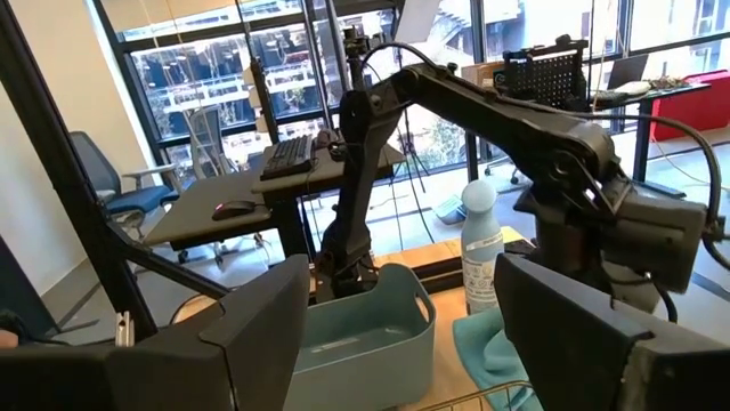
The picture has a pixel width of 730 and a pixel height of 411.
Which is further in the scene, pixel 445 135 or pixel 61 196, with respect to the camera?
pixel 445 135

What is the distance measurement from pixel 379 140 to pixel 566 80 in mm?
2136

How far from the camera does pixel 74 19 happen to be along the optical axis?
2.814 m

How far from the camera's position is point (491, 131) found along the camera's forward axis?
36.8 cm

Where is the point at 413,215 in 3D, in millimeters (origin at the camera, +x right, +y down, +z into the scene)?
(353, 85, 3146)

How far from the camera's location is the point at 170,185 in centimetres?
323.8

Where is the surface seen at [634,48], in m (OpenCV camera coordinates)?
(2.615, -1.558, 3.637)

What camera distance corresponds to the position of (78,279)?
9.790 feet

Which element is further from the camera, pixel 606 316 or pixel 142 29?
pixel 142 29

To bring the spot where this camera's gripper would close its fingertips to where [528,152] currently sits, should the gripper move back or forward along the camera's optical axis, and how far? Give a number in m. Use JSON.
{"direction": "forward", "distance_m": 0.238}

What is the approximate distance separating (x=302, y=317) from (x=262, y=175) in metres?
1.047

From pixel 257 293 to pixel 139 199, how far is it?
3430 millimetres

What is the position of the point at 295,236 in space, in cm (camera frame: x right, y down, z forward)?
(-22.8, 9.5, 111.2)

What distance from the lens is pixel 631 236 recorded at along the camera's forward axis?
0.311 metres

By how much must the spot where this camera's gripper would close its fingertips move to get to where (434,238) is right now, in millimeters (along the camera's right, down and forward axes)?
(447, 224, 2618)

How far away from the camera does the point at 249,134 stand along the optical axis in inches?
133.82

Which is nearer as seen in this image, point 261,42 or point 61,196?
point 61,196

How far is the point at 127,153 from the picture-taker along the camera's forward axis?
10.403ft

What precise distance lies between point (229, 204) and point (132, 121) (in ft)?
8.914

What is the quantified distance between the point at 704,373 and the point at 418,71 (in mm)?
404

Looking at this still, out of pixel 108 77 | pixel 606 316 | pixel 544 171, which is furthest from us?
pixel 108 77

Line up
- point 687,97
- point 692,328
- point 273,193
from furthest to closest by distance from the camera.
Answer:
point 687,97
point 692,328
point 273,193

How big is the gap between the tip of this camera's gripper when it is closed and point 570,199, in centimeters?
28.3

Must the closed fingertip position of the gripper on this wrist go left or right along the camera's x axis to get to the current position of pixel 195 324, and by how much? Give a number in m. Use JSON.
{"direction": "left", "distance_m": 0.041}

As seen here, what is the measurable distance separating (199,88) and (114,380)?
12.364ft

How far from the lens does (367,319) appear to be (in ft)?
1.985

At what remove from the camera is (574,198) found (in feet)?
1.089
